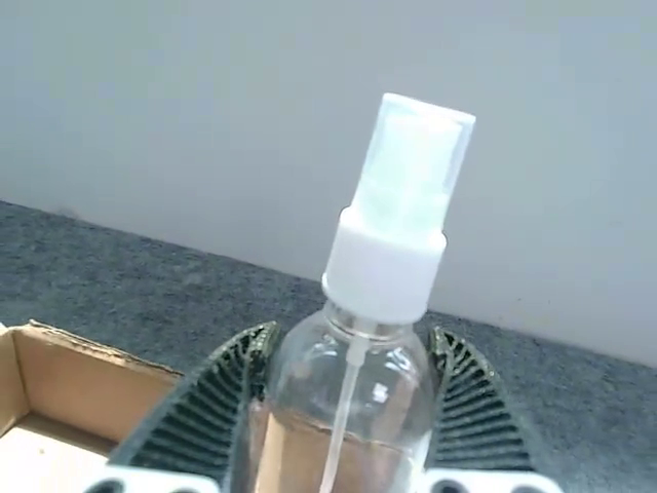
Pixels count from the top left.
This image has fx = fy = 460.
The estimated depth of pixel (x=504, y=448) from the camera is 3.2 inches.
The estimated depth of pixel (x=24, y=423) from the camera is 6.5 inches.
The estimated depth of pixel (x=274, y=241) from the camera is 11.1 inches.
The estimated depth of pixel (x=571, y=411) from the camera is 9.5 inches.
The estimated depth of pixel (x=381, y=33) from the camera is 8.8 inches.
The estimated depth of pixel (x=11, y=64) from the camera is 9.8 inches.
